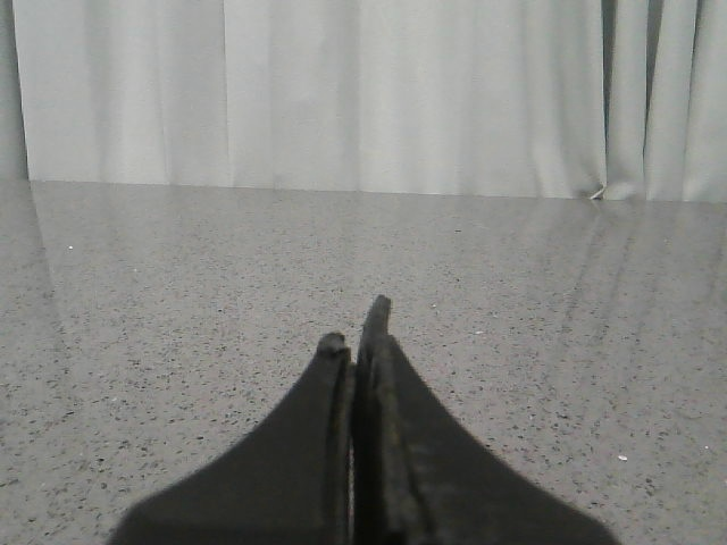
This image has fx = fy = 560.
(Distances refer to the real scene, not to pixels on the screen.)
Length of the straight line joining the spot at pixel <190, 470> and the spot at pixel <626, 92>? 71 cm.
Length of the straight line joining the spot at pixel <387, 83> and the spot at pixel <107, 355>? 53 cm.
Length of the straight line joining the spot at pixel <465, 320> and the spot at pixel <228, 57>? 52 cm.
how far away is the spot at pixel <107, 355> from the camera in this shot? 34 cm.
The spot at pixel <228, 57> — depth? 74 cm.
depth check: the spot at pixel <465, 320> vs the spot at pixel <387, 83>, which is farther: The spot at pixel <387, 83>.
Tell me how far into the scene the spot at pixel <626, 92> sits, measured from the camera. 73 cm.
